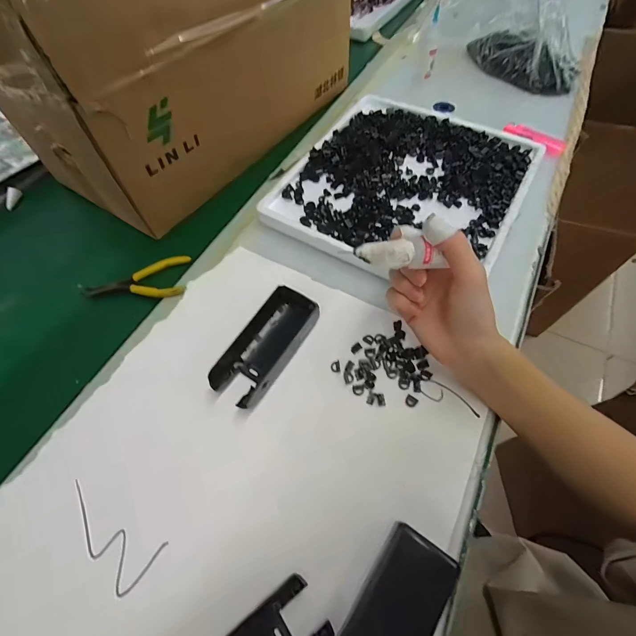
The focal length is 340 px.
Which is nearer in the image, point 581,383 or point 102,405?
point 102,405

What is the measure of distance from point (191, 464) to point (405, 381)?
0.201 meters

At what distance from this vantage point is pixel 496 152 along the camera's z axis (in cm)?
41.8

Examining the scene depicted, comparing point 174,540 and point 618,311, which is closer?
point 174,540

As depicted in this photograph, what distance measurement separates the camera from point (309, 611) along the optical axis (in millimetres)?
223

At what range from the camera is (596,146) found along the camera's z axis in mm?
652

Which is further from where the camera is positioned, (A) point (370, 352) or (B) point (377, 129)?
(B) point (377, 129)

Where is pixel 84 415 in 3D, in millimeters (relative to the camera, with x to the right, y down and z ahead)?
(-195, 82, 282)

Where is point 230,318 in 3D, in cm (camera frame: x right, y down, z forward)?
(-9.1, 0.0, 34.9)

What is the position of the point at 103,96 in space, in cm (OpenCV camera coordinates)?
(-17.6, -18.2, 27.8)

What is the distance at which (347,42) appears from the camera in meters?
0.499

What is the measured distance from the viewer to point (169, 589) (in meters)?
0.244

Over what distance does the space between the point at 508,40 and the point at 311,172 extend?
16.07 inches

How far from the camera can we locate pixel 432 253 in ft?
0.795

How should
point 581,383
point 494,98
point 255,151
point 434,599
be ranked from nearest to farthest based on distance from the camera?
point 434,599 < point 255,151 < point 494,98 < point 581,383

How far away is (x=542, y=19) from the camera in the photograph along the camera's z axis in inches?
19.20

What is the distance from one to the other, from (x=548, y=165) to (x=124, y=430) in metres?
0.547

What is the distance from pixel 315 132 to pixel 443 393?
0.402 metres

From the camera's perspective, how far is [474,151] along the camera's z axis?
0.418 meters

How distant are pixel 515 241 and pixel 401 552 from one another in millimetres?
307

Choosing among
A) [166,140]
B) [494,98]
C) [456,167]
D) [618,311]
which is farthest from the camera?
[618,311]

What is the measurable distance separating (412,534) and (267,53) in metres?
0.548

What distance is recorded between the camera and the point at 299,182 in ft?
1.323
